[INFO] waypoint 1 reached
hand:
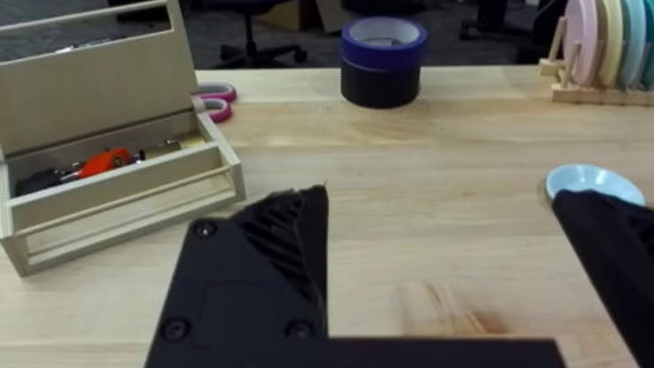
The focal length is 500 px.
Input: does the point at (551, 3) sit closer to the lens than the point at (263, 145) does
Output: Nope.
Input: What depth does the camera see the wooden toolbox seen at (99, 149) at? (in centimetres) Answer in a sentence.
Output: From the lens, the wooden toolbox seen at (99, 149) is about 47.3 cm away.
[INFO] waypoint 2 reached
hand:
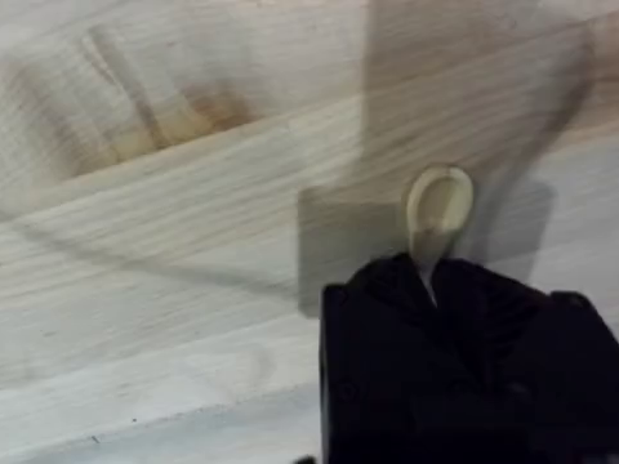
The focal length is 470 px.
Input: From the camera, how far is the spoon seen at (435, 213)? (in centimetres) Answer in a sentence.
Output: Along the camera's viewing axis, the spoon seen at (435, 213) is 19.9 cm out.
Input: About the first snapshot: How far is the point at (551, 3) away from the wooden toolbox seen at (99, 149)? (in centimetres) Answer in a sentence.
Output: A straight line from the point at (551, 3) to the wooden toolbox seen at (99, 149) would be 136.4 cm long.
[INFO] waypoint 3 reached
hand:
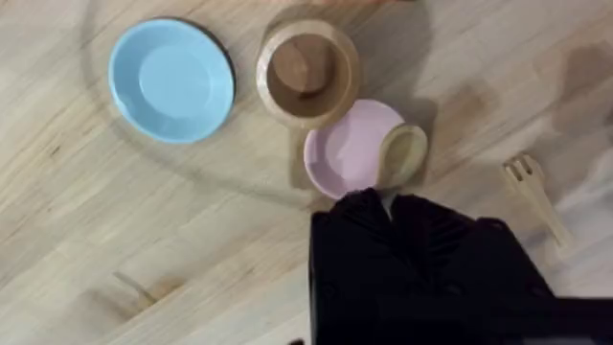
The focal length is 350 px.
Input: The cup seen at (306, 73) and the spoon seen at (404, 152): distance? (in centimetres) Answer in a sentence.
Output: The spoon seen at (404, 152) lies at a distance from the cup seen at (306, 73) of about 8.5 cm.
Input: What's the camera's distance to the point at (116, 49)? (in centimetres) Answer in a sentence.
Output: Judging by eye, the point at (116, 49) is 21.8 cm from the camera.
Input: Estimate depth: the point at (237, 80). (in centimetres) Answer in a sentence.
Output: From the viewpoint of this photo, the point at (237, 80) is 24.1 cm away.
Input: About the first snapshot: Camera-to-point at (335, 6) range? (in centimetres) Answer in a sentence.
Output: From the lens, the point at (335, 6) is about 290.2 cm away.
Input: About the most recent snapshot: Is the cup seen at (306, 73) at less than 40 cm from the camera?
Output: Yep.
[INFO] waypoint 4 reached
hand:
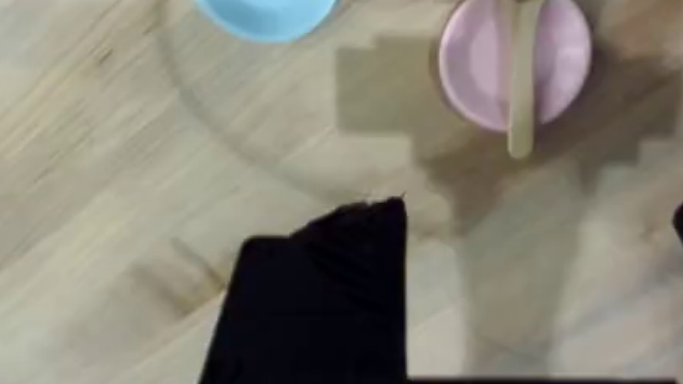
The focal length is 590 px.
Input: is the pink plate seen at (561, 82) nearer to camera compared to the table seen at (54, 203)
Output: Yep.
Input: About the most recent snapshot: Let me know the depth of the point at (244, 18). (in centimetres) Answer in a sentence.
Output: Measured from the camera, the point at (244, 18) is 31.2 cm away.
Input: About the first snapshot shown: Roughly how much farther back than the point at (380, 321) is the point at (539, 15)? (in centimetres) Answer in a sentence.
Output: Along the viewing axis, the point at (539, 15) lies beyond the point at (380, 321) by 110.7 cm.
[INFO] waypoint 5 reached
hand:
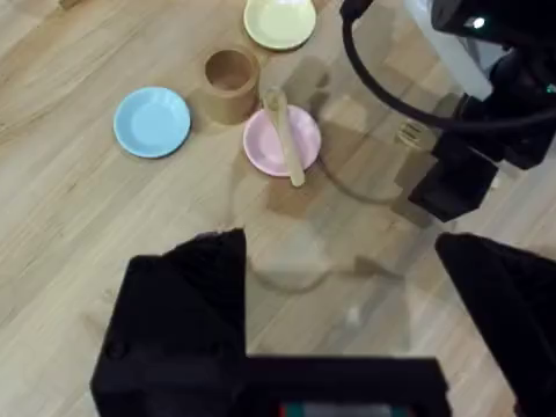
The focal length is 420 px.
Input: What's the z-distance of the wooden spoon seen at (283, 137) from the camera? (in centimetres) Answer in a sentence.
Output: From the viewpoint of this photo, the wooden spoon seen at (283, 137) is 43.0 cm away.
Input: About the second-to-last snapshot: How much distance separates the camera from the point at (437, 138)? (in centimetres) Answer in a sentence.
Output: From the lens, the point at (437, 138) is about 33.3 cm away.
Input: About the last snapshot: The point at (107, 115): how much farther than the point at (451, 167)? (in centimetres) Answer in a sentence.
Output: Subtracting the depth of the point at (451, 167) from that of the point at (107, 115) gives 8.2 cm.
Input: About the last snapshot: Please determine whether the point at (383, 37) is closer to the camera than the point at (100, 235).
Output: Nope.
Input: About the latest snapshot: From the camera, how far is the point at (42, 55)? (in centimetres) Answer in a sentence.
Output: The camera depth at the point at (42, 55) is 45.3 cm.
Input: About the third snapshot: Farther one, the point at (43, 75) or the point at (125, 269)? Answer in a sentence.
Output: Between the point at (43, 75) and the point at (125, 269), the object deeper in the scene is the point at (125, 269).
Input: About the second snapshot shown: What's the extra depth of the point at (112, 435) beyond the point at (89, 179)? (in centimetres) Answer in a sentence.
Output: From the camera, the point at (112, 435) is more distant than the point at (89, 179) by 7.3 cm.
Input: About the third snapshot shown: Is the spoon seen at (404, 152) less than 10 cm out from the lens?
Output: Nope.
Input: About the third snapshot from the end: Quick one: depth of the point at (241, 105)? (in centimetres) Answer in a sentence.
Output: The picture puts the point at (241, 105) at a depth of 24.8 cm.
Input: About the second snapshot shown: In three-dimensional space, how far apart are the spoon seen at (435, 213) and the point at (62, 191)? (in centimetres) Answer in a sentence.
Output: The segment joining the spoon seen at (435, 213) and the point at (62, 191) has a length of 15.1 cm.
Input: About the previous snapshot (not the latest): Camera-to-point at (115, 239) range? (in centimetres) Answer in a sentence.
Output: The camera is separated from the point at (115, 239) by 38.0 cm.
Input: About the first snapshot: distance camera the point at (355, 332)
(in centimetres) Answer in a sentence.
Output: The range from the camera to the point at (355, 332) is 34.5 cm.
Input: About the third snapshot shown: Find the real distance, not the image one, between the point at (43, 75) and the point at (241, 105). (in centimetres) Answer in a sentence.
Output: The straight-line distance between the point at (43, 75) and the point at (241, 105) is 13.1 cm.
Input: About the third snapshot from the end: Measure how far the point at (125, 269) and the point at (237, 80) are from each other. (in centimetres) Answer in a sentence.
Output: The point at (125, 269) and the point at (237, 80) are 19.0 cm apart.
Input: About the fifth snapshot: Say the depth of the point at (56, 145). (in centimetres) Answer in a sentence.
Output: The camera is separated from the point at (56, 145) by 42.8 cm.
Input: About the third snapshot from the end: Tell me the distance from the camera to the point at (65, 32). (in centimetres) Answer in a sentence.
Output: The distance from the camera to the point at (65, 32) is 22.2 cm.
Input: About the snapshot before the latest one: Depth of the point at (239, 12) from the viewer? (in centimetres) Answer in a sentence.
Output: The camera depth at the point at (239, 12) is 31.2 cm.
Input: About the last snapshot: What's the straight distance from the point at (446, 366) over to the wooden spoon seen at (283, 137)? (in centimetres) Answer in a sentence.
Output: The distance of the point at (446, 366) from the wooden spoon seen at (283, 137) is about 26.6 cm.
